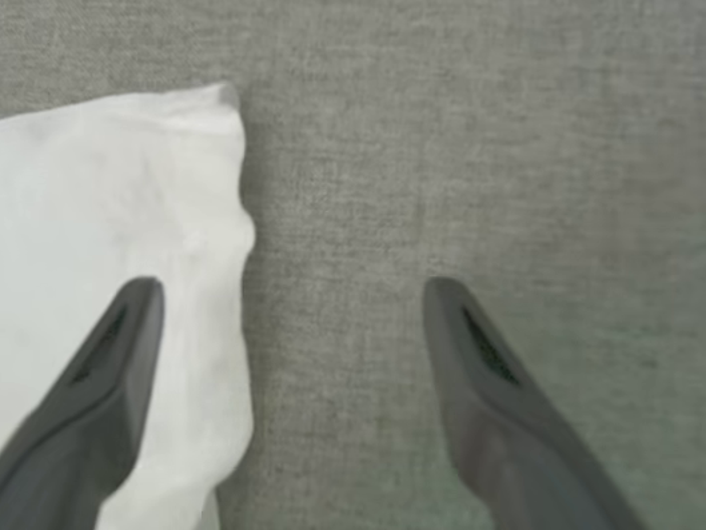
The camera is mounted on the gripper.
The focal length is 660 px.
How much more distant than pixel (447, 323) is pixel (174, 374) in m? 0.03 metres
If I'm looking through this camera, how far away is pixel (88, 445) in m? 0.08 metres
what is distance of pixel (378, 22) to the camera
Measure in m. 0.14 metres
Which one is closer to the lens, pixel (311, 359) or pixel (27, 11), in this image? pixel (311, 359)
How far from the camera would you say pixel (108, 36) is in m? 0.15 metres
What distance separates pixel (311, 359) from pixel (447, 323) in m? 0.04 metres
